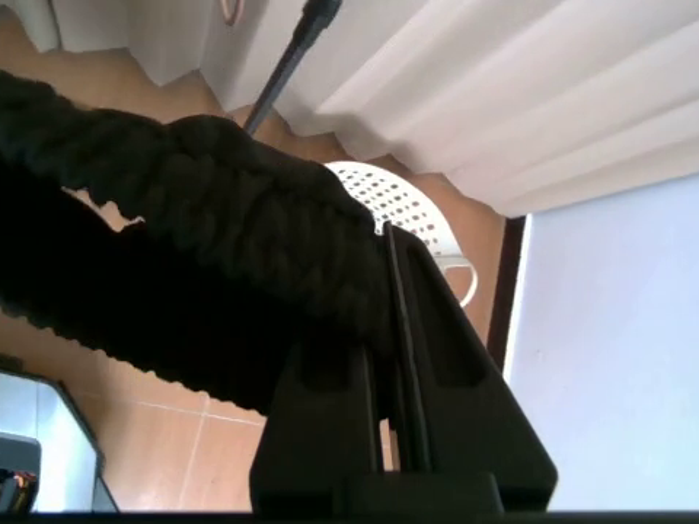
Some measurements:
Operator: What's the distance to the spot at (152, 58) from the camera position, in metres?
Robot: Maybe 1.102 metres.
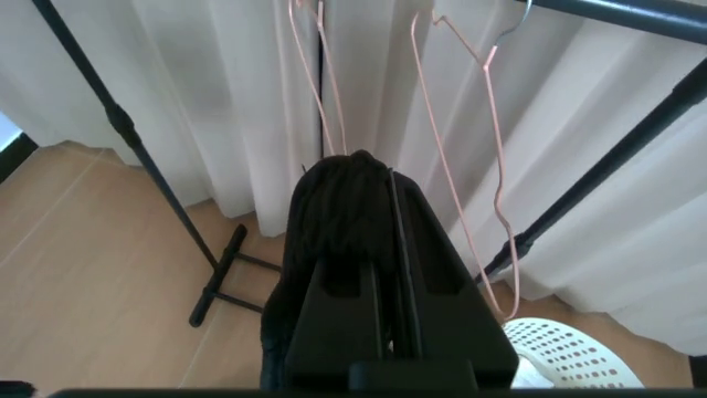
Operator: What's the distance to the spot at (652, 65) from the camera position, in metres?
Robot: Maybe 0.546 metres.
